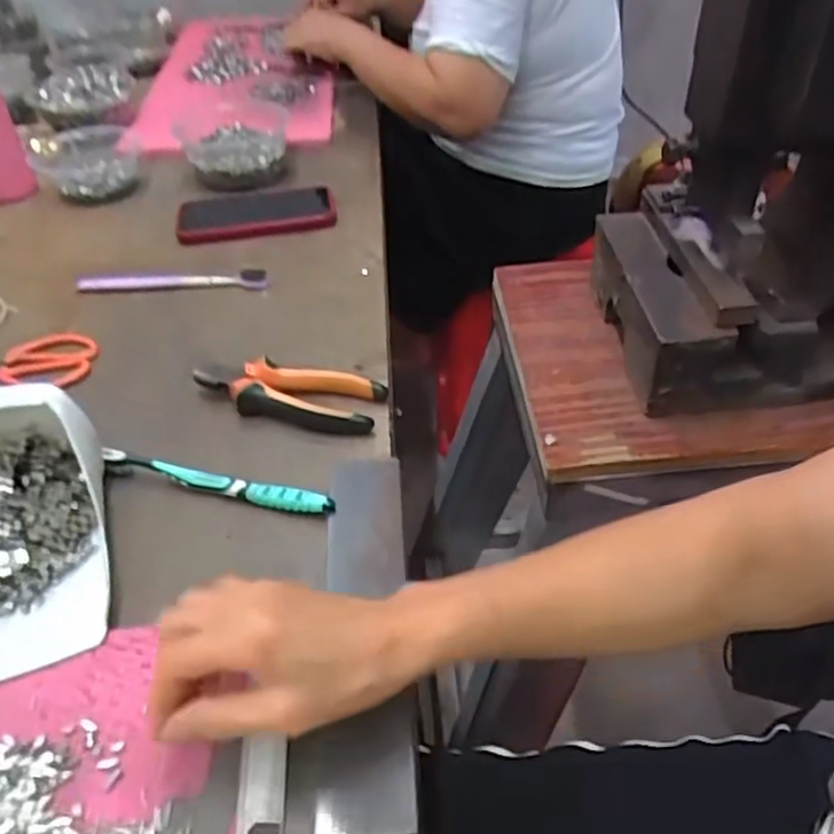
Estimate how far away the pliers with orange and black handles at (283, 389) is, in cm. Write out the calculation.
Opposite edges: (193, 369), (382, 400)
Actual size across the view ≈ 15.1 cm
Size in pixels = √((382 − 193)² + (400 − 369)²) = 192 px
Focal length ≈ 730 px
Depth = focal length × actual size / size in pixels = 730 × 15.1 / 192 = 57.4 cm
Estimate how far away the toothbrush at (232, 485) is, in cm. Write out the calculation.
Opposite edges: (103, 460), (335, 510)
Actual size across the view ≈ 16.6 cm
Size in pixels = √((335 − 103)² + (510 − 460)²) = 237 px
Depth = focal length × actual size / size in pixels = 730 × 16.6 / 237 = 51.1 cm
